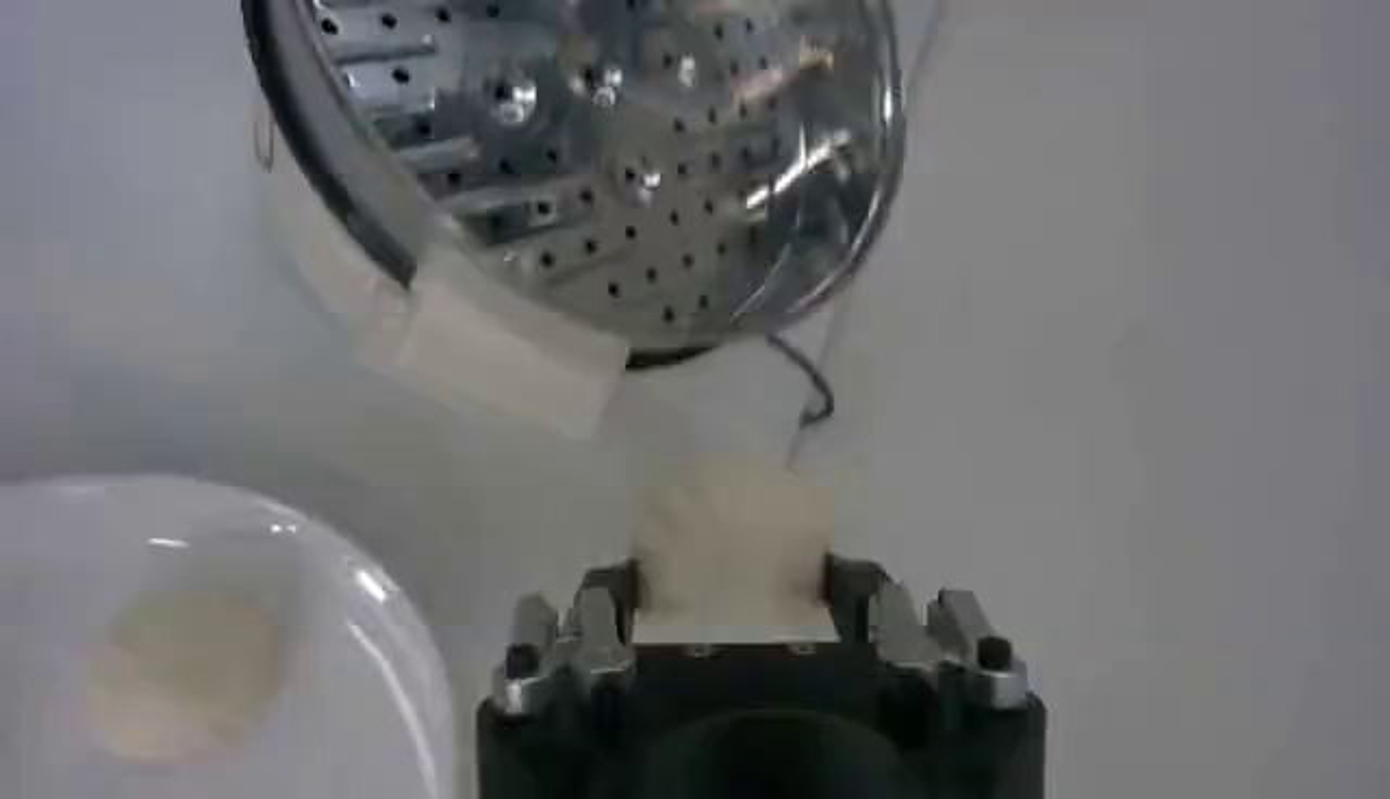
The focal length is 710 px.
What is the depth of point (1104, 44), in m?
0.73
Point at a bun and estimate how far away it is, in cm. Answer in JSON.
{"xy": [730, 539], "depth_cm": 20.0}
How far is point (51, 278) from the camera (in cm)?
33.6
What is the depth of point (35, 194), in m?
0.34
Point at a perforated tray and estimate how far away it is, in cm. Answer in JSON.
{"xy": [630, 131], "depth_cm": 35.4}
